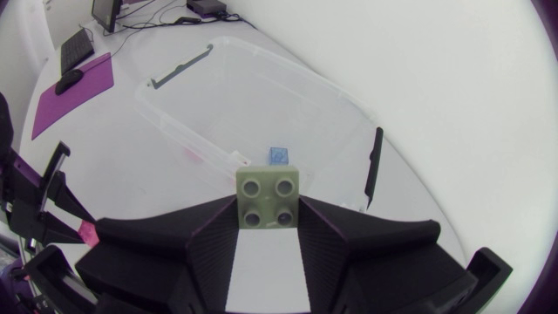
With the gripper opened to 1 cm, will the green brick fit between the fingers?
no
camera to the green brick distance pls
around 9.6 cm
